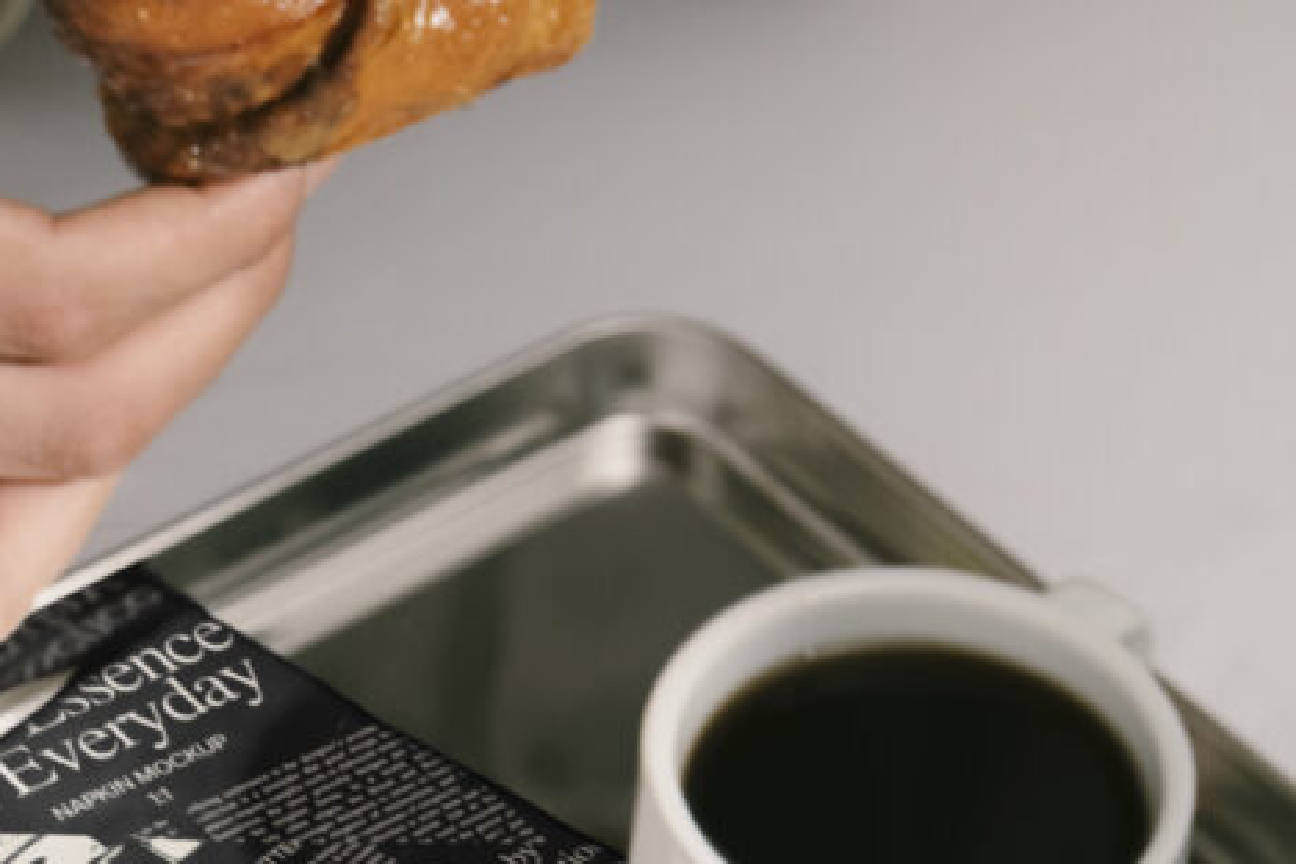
(1) Measure the point at (344, 549) to the point at (668, 186), straight line.
A) 10 in
B) 5 in
C) 3 in
D) 1 in
Solution: B) 5 in
(2) In the actual world, the black coffee in mug near (918, 796) is how far from the point at (1217, 253)?
A) 8 in
B) 15 in
Solution: A) 8 in
(3) How far away does the point at (344, 549) sit from the point where this was shot?
A) 110 in
B) 60 in
C) 32 in
D) 204 in
Solution: C) 32 in
